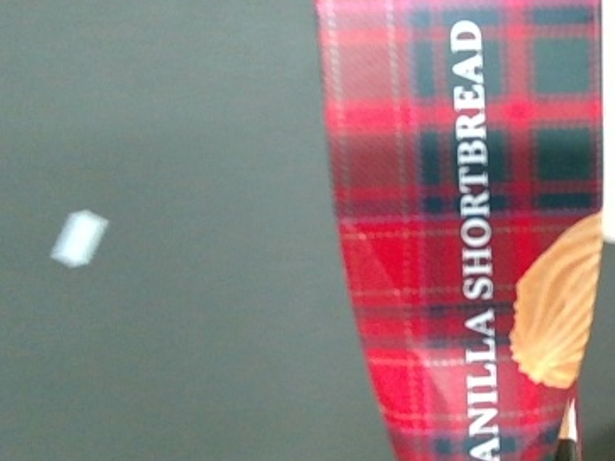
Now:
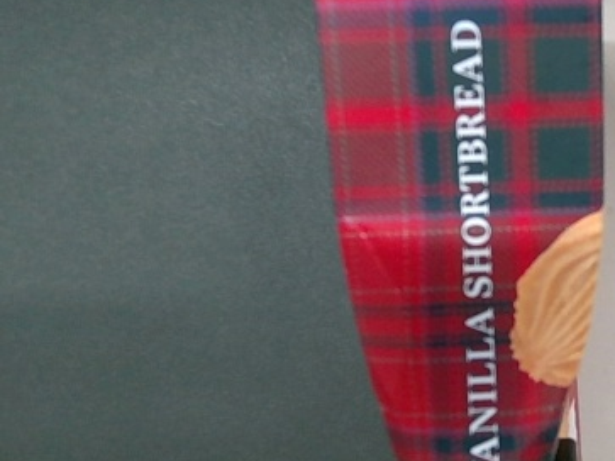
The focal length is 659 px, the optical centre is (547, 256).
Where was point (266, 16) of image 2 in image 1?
out of view
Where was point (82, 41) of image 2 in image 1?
out of view
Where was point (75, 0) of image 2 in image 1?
out of view
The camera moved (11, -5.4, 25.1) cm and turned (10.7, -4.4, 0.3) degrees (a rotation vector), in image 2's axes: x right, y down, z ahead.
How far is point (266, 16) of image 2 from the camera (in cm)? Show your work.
Match in image 1: out of view, so can't triangulate
Depth ≈ 22.3 cm
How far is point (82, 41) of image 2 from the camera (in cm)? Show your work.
Match in image 1: out of view, so can't triangulate
Depth ≈ 22.1 cm
